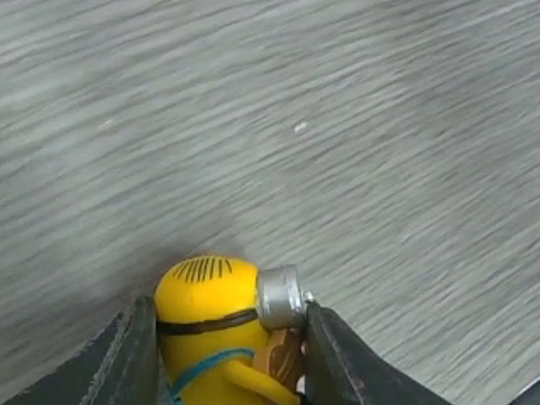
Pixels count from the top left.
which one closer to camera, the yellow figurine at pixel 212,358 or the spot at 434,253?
It looks like the yellow figurine at pixel 212,358 is nearer.
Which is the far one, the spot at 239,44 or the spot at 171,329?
Farther: the spot at 239,44
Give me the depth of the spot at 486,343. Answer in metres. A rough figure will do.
Looks like 0.21m.
